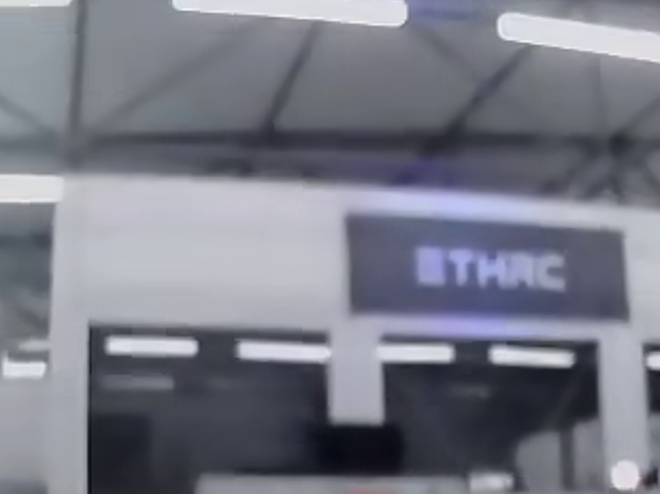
From the camera, how far is pixel (524, 478)? (in cm) Leave out the unit.
Answer: 653
what depth is pixel (28, 412) at
(in cm) Leave out the unit.
Answer: 719
How far off is pixel (24, 390) from whoever took this picture? (in cm) Leave out the unit.
Answer: 725
Say the depth of pixel (539, 463). (in cm) Leave out the unit.
Answer: 657
Where along the depth axis is pixel (209, 143), counting from the camera? (in cm) Leave out the unit.
Answer: 714
How far is pixel (563, 284) from me, looking through this camera? (in cm) Leave out the unit.
Answer: 695
depth from camera for pixel (256, 280)
(in cm) Leave out the unit.
Answer: 683
